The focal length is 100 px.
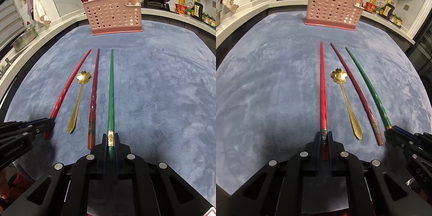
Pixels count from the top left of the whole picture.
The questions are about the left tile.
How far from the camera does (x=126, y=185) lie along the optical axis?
9.5cm

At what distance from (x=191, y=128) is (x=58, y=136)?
20.0cm

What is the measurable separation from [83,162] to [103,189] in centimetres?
6.7

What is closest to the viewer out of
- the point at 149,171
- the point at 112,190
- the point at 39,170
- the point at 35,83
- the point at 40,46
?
the point at 149,171

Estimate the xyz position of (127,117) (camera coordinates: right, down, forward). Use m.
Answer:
(0.027, 0.013, 0.137)

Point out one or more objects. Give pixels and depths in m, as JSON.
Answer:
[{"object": "green chopstick", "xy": [110, 93], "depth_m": 0.160}]

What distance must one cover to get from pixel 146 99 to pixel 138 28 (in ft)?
0.954

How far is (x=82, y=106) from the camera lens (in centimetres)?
16.1

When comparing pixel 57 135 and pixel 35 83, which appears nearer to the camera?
pixel 57 135

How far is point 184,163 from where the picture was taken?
0.089 meters

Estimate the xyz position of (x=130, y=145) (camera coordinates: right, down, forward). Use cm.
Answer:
(2.8, 4.6, 11.9)

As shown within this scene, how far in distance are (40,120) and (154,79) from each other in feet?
0.660

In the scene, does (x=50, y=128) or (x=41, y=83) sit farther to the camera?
(x=41, y=83)

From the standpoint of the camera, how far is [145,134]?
0.121 metres

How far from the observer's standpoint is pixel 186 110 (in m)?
0.121

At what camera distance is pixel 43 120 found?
5.38 inches

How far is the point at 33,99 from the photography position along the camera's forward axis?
20.7 centimetres

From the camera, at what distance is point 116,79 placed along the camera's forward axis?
17.5 cm
